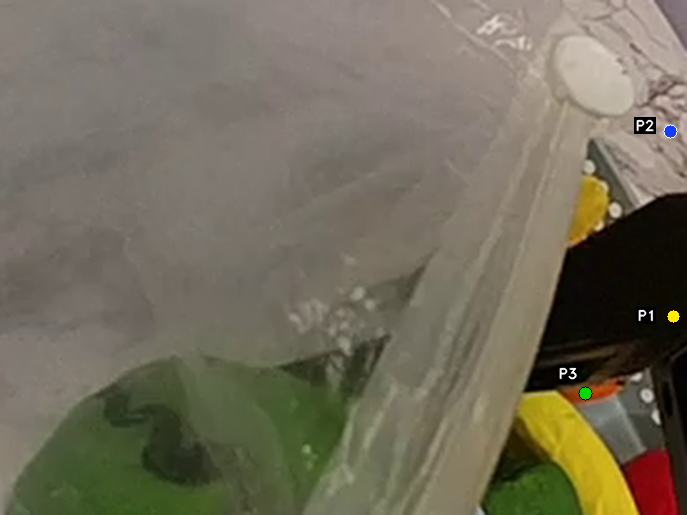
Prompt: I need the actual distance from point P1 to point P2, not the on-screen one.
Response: 61.7 cm

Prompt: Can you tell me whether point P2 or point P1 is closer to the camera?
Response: point P1

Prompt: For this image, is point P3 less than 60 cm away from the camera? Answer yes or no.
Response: yes

